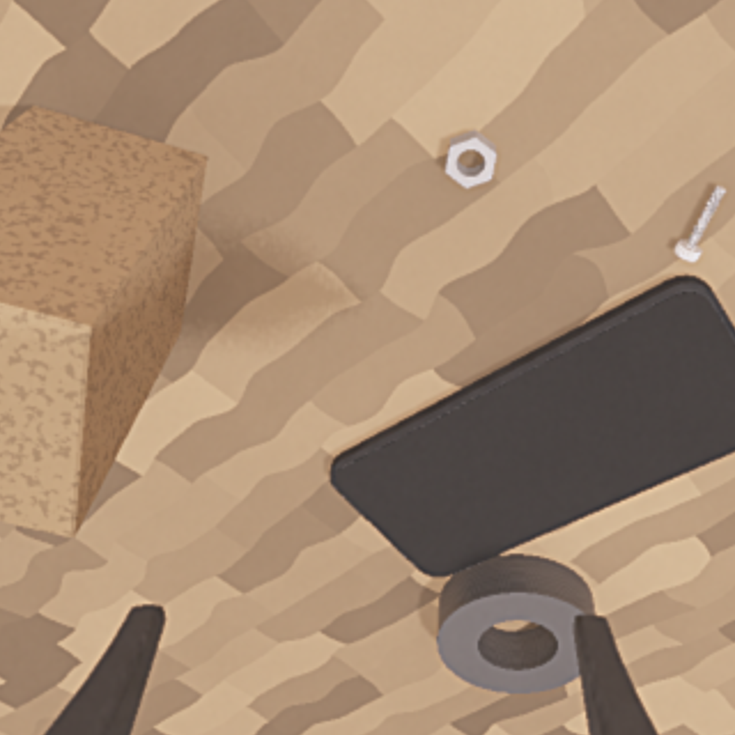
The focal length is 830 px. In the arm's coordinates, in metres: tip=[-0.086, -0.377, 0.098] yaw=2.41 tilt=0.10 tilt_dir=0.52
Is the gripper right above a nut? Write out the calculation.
Nut: pixel (472, 173)
Spot straight below the gripper: (410, 275)
Gap right in the image ~ 0.018 m
Gap up in the image ~ 0.036 m
Image right, in the arm's axes = (cos(yaw), sin(yaw)) = (cos(2.41), sin(2.41)) = (-0.744, 0.668)
Image up, in the arm's axes = (-sin(yaw), cos(yaw)) = (-0.668, -0.744)
Move = gap right * image right + gap up * image up = 0.018 * (-0.744, 0.668) + 0.036 * (-0.668, -0.744) = (-0.037, -0.015) m
New position = tip + move = (-0.086, -0.377) + (-0.037, -0.015) = (-0.123, -0.392) m
Distance to move = sqrt((-0.037)**2 + (-0.015)**2) = 0.040 m
Lined up (within 0.02 m)? 0.040 >= 0.02, so no
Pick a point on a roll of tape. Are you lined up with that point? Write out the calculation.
Roll of tape: pixel (513, 598)
Spot straight below the gripper: (410, 275)
Gap right in the image ~ 0.041 m
Gap up in the image ~ -0.128 m
Image right, in the arm's axes = (cos(yaw), sin(yaw)) = (cos(2.41), sin(2.41)) = (-0.744, 0.668)
Image up, in the arm's axes = (-sin(yaw), cos(yaw)) = (-0.668, -0.744)
Move = gap right * image right + gap up * image up = 0.041 * (-0.744, 0.668) + (-0.128) * (-0.668, -0.744) = (0.055, 0.123) m
New position = tip + move = (-0.086, -0.377) + (0.055, 0.123) = (-0.031, -0.254) m
Distance to move = sqrt(0.055**2 + 0.123**2) = 0.135 m
Lined up (within 0.02 m)? 0.135 >= 0.02, so no
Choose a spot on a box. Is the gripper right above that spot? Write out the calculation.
Box: pixel (19, 318)
Spot straight below the gripper: (410, 275)
Gap right in the image ~ -0.072 m
Gap up in the image ~ 0.039 m (measured in the arm's xy plane; from this camera angle, the point appears below the landing spot)
Image right, in the arm's axes = (cos(yaw), sin(yaw)) = (cos(2.41), sin(2.41)) = (-0.744, 0.668)
Image up, in the arm's axes = (-sin(yaw), cos(yaw)) = (-0.668, -0.744)
Move = gap right * image right + gap up * image up = -0.072 * (-0.744, 0.668) + 0.039 * (-0.668, -0.744) = (0.028, -0.077) m
New position = tip + move = (-0.086, -0.377) + (0.028, -0.077) = (-0.058, -0.454) m
Distance to move = sqrt(0.028**2 + (-0.077)**2) = 0.082 m
Lined up (within 0.02 m)? 0.082 >= 0.02, so no
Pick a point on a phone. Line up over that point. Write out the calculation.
Phone: pixel (563, 430)
Spot straight below the gripper: (410, 275)
Gap right in the image ~ 0.053 m
Gap up in the image ~ -0.053 m
Image right, in the arm's axes = (cos(yaw), sin(yaw)) = (cos(2.41), sin(2.41)) = (-0.744, 0.668)
Image up, in the arm's axes = (-sin(yaw), cos(yaw)) = (-0.668, -0.744)
Move = gap right * image right + gap up * image up = 0.053 * (-0.744, 0.668) + (-0.053) * (-0.668, -0.744) = (-0.004, 0.075) m
New position = tip + move = (-0.086, -0.377) + (-0.004, 0.075) = (-0.090, -0.302) m
Distance to move = sqrt((-0.004)**2 + 0.075**2) = 0.075 m
Lined up already (within 0.02 m)? 0.075 >= 0.02, so no
